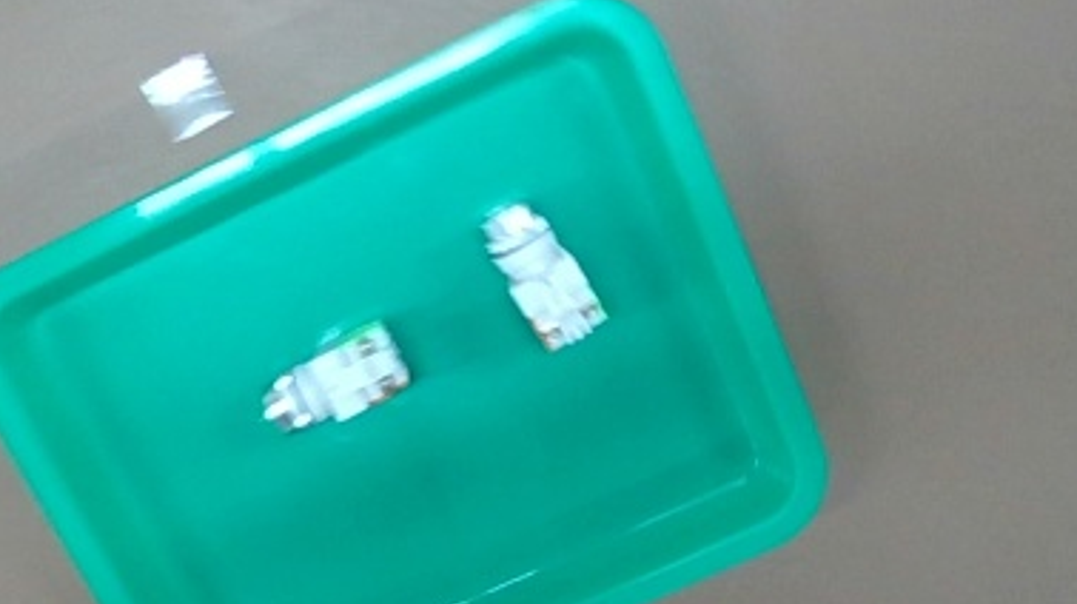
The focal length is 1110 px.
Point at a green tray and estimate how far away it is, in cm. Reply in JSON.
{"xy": [314, 579], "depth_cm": 55.9}
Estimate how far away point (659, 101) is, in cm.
45.4
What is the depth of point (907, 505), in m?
0.560
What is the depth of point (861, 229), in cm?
52.6
